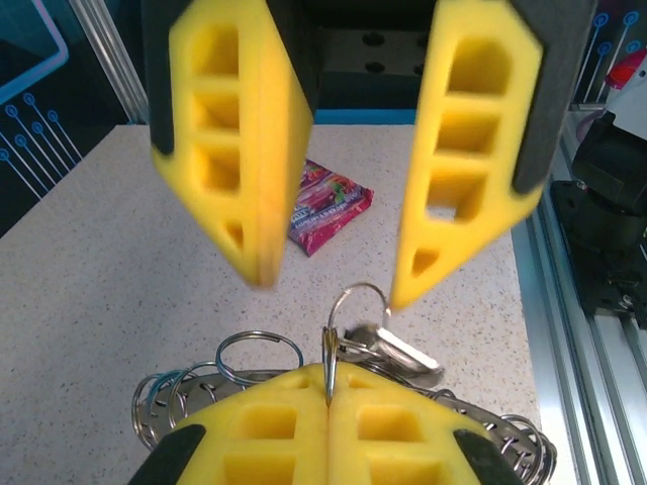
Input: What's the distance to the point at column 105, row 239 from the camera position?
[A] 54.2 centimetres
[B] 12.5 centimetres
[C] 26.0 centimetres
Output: A
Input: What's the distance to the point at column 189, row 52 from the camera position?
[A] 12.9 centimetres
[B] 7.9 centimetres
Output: B
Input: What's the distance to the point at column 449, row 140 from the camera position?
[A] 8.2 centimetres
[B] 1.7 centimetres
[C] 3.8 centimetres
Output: A
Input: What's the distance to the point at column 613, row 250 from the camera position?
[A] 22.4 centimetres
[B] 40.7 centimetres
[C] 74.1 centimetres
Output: B
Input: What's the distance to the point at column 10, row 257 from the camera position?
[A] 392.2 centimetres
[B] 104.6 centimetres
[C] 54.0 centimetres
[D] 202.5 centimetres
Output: C
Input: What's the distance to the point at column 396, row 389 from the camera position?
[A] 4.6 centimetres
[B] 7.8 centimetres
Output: B
